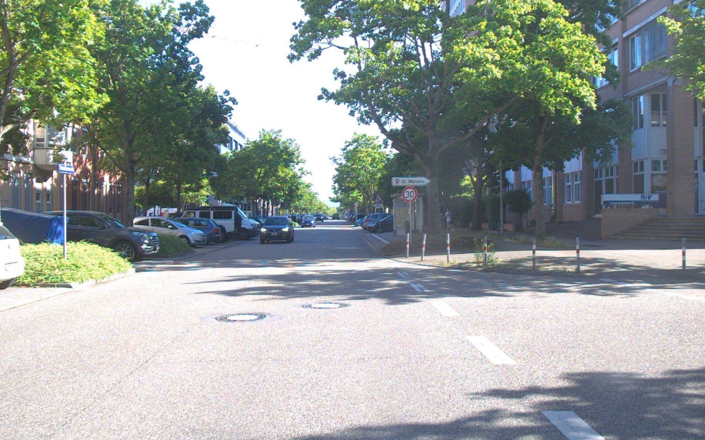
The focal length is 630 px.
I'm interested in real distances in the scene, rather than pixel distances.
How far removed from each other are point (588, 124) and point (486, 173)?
12.1 m

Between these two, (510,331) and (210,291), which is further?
(210,291)

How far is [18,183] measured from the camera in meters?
35.8

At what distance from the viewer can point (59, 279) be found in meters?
14.0

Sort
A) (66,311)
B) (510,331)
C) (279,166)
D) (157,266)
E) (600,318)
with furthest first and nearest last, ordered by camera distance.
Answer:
1. (279,166)
2. (157,266)
3. (66,311)
4. (600,318)
5. (510,331)

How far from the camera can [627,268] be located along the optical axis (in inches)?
644

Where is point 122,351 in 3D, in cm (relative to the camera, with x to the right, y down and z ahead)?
(-256, 140, 698)

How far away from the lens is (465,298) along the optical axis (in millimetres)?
10988

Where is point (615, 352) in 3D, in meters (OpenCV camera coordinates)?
(2.82, 1.36, 6.74)

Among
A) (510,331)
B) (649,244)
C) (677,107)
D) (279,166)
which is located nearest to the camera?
(510,331)

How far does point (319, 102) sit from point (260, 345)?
861 inches

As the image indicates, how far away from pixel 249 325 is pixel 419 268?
377 inches

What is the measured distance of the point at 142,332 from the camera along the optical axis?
8.20 metres

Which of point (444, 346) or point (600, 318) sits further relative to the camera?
point (600, 318)

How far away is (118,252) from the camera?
21265mm

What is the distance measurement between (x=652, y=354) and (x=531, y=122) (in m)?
25.8

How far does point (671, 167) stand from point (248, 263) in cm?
2249

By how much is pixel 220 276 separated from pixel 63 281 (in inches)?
144

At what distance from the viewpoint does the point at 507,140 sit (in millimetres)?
28419

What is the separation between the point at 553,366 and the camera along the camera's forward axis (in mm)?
6110

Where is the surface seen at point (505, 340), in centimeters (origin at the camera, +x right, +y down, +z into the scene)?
(180, 135, 737)

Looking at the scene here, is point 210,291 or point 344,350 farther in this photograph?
point 210,291

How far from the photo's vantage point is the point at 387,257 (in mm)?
23182
